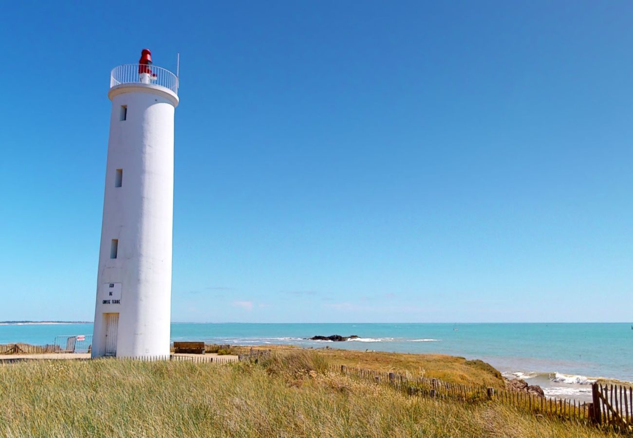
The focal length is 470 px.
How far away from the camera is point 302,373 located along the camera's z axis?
43.3 ft

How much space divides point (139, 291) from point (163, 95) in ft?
26.1

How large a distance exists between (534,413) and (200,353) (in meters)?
20.0

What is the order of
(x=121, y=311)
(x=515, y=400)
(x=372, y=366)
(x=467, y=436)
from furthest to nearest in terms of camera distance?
(x=372, y=366) > (x=121, y=311) > (x=515, y=400) > (x=467, y=436)

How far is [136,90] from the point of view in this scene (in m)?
18.7

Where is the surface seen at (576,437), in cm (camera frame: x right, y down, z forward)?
(410, 345, 738)

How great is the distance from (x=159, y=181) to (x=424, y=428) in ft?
47.3

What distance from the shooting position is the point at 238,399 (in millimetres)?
8352

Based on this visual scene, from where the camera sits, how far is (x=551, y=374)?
3238 centimetres

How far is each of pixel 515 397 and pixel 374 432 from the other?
6193 mm

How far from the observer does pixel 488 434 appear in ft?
23.1

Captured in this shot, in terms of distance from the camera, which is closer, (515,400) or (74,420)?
(74,420)

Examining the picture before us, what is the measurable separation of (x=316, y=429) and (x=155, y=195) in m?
13.6

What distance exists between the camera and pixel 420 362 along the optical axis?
28.9 m

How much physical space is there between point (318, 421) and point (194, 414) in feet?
6.71

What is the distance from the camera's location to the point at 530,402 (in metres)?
10.6

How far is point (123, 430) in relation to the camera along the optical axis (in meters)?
6.47

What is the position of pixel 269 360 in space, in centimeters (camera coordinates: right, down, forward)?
(-155, 463, 1524)

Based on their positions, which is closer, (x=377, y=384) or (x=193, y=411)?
(x=193, y=411)

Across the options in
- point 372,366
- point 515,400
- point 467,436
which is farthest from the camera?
point 372,366

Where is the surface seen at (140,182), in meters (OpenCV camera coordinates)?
(-6.72, -1.38, 17.84)

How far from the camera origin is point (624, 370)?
36.1 meters

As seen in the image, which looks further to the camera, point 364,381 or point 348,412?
point 364,381
